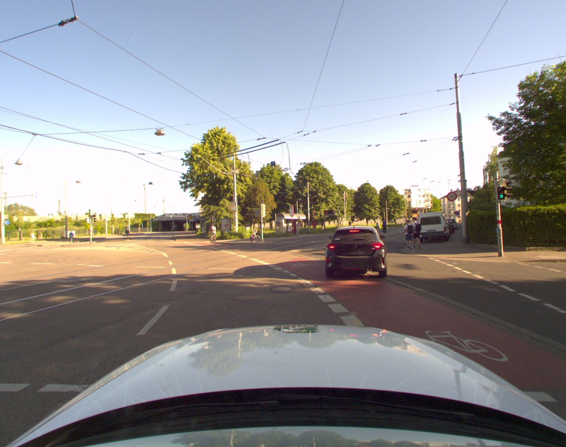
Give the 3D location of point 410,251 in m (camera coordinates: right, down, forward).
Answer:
(6.76, 1.47, 14.32)

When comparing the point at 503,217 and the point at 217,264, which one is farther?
the point at 503,217

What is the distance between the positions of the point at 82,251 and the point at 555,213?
26.5 m

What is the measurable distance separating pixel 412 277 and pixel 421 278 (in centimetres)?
22

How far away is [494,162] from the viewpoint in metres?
52.6

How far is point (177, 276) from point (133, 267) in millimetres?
3864

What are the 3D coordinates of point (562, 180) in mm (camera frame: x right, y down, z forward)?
(16072, -2424, 15137)

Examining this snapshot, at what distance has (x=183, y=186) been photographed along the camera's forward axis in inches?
1583

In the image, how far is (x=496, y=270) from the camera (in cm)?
828

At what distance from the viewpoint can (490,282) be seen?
21.4 feet

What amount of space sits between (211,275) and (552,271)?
1024 centimetres

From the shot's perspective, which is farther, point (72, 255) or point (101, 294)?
point (72, 255)

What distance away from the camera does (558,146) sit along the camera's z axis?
15.4 metres

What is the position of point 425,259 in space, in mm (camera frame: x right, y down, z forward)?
(5846, 1454, 11040)

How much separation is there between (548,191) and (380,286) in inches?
688

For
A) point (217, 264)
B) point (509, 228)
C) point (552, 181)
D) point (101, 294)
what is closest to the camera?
point (101, 294)

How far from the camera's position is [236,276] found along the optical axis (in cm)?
848

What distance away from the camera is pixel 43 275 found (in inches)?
400

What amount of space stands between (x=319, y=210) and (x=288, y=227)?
1566 centimetres

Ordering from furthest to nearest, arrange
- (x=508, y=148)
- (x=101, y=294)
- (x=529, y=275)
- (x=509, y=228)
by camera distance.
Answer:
(x=508, y=148)
(x=509, y=228)
(x=529, y=275)
(x=101, y=294)

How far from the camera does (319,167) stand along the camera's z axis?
5082 centimetres

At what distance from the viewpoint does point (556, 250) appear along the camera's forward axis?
37.6 feet

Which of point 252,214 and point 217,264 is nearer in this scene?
point 217,264
